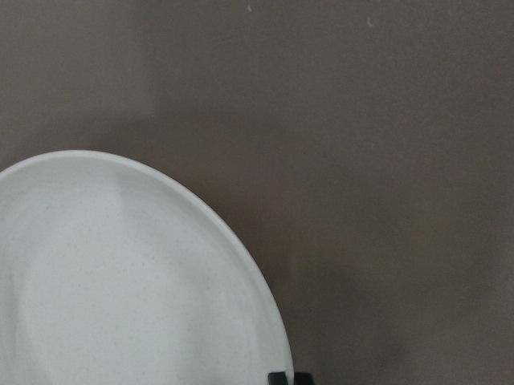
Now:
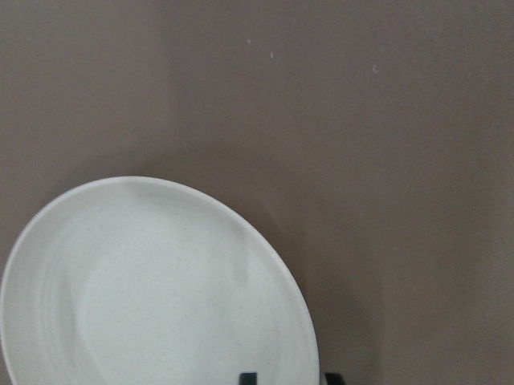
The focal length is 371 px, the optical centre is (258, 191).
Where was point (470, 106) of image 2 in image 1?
[480, 63]
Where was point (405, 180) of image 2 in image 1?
[405, 153]
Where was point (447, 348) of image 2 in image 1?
[452, 341]
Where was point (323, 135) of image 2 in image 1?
[310, 102]
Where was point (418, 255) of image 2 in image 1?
[419, 238]
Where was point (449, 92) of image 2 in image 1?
[456, 48]
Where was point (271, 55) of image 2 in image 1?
[249, 9]
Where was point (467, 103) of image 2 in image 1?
[477, 60]
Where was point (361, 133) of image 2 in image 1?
[354, 99]
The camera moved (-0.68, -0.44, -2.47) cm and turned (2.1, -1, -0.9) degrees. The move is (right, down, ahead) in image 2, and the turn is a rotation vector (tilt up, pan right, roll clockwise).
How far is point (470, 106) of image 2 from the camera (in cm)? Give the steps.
In image 1: (480, 63)
Lens distortion: small
Without the rotation = (480, 63) rotated by (-2.1, 1, 0.9) degrees = (488, 80)
Disparity in y = 80 - 106 = -26 px
Pixels from centre = 80 - 191 = -111 px
Depth = (focal length * move down - pixels from centre * move ahead) / disparity = (371 * (-0.44) - (-111) * (-2.47)) / (-26) = (-163.24 - 274.17) / (-26) = -437.41 / (-26) = 16.8 cm
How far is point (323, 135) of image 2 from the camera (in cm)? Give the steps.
In image 1: (310, 102)
Lens distortion: small
Without the rotation = (310, 102) rotated by (-2.1, 1, 0.9) degrees = (317, 117)
Disparity in y = 117 - 135 = -18 px
Pixels from centre = 117 - 191 = -74 px
Depth = (focal length * move down - pixels from centre * move ahead) / disparity = (371 * (-0.44) - (-74) * (-2.47)) / (-18) = (-163.24 - 182.78) / (-18) = -346.02 / (-18) = 19.2 cm
